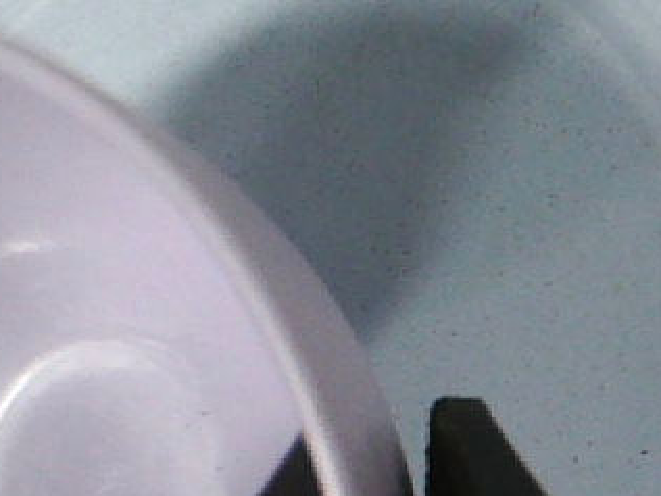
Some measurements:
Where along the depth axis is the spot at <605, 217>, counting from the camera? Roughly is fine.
Around 0.17 m

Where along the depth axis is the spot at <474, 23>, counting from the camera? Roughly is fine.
Around 0.18 m

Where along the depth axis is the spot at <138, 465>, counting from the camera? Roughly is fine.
Around 0.16 m

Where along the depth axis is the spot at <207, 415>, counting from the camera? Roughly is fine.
Around 0.16 m

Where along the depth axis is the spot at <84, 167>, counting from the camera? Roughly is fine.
Around 0.14 m

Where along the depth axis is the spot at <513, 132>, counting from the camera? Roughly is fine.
Around 0.18 m

